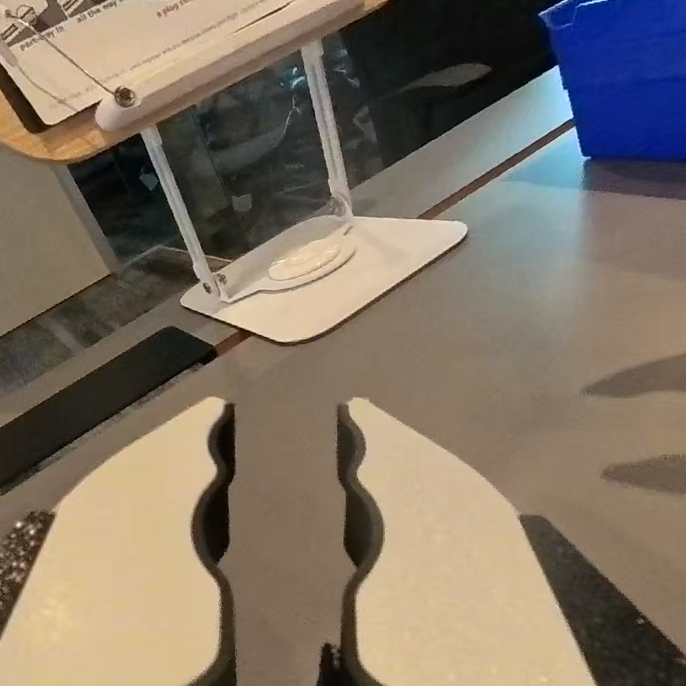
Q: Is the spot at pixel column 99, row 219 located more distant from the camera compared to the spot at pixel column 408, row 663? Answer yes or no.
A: yes
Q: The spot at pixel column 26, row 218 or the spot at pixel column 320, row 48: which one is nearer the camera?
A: spot at pixel column 320, row 48
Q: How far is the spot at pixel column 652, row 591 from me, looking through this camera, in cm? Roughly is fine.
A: 19
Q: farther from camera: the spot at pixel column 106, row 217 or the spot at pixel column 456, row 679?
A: spot at pixel column 106, row 217
